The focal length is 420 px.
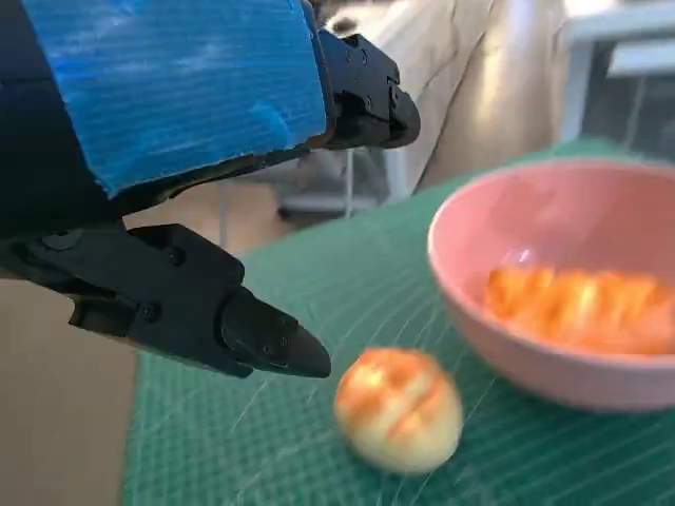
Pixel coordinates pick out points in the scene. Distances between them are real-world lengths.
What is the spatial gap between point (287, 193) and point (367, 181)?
0.39m

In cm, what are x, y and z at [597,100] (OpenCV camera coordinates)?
(62.1, -36.9, 97.3)

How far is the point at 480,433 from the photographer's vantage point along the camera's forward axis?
25.7 cm

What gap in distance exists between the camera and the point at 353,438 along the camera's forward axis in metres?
0.23

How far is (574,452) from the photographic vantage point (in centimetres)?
23.7

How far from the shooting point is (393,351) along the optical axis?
263 mm

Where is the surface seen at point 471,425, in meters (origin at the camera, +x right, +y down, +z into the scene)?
(0.087, 0.108, 0.262)

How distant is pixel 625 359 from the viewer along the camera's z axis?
17.6cm

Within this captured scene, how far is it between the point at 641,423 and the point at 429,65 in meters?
1.62

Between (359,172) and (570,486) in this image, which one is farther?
(359,172)

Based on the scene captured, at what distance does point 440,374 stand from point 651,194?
7.73 inches

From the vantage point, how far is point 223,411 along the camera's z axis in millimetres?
304

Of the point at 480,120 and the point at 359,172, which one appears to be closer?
the point at 359,172

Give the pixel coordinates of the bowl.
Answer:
[548,317]

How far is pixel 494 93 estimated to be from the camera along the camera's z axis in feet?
6.90

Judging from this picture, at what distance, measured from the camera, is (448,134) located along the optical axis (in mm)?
1847

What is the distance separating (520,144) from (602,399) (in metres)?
1.64

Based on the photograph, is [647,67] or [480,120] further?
[480,120]
